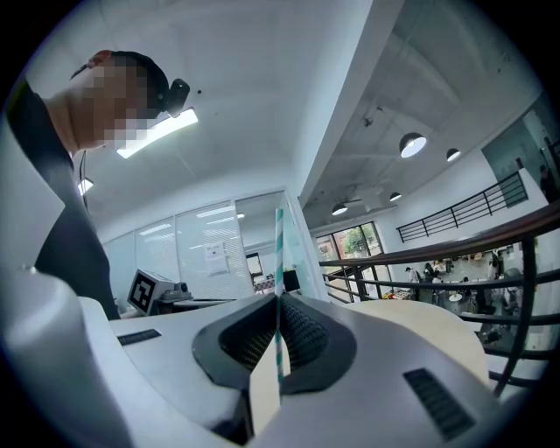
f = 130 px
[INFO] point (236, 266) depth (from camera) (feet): 5.9
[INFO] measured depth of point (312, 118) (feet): 3.7
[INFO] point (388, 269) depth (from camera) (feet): 16.8
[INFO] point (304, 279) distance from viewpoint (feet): 7.1
